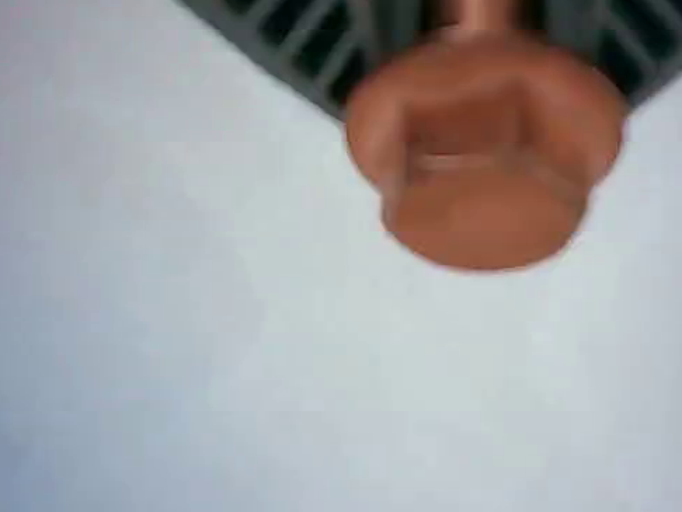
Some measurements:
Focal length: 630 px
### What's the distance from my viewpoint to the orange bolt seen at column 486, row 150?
The camera sees the orange bolt seen at column 486, row 150 at a depth of 2.7 inches.

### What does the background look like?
It is a plain, pale whitish-blue surface.

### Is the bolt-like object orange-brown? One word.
Yes

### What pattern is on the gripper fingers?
Ribs with slotted gaps

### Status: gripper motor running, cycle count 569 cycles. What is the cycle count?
The cycle count is 569 cycles.

